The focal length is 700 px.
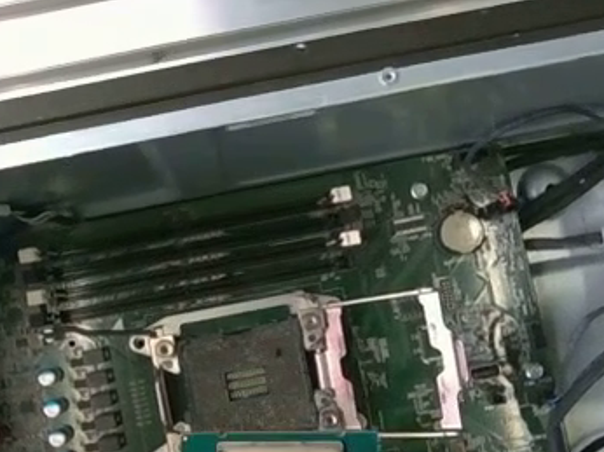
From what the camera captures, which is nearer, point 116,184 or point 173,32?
point 116,184

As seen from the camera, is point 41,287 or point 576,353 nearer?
point 41,287

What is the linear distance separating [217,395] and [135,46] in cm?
18.7

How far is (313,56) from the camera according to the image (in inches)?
7.51

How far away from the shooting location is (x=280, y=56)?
0.190 metres

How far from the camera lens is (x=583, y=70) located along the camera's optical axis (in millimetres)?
247

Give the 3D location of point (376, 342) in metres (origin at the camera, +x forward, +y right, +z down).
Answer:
(0.331, 0.035, 0.056)

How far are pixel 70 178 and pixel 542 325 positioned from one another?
23.4 centimetres

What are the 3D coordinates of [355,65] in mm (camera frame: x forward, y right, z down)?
(192, 14, -43)

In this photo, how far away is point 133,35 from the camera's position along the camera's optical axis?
1.201ft

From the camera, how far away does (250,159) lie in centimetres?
28.4

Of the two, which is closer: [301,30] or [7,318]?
[7,318]

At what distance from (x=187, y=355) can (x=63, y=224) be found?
3.42 inches

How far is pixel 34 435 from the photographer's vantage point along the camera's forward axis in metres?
0.314

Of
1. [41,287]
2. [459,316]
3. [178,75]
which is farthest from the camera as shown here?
[459,316]

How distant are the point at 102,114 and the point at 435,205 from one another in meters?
0.197

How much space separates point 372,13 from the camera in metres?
0.373

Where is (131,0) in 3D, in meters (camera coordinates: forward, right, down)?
(0.369, -0.091, -0.120)

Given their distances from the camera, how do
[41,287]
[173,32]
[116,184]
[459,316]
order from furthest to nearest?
1. [173,32]
2. [459,316]
3. [41,287]
4. [116,184]

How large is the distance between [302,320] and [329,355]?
0.066 feet

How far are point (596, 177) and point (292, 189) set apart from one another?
0.491ft

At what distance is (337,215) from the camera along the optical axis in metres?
0.322

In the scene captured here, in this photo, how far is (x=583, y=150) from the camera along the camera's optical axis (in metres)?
0.364
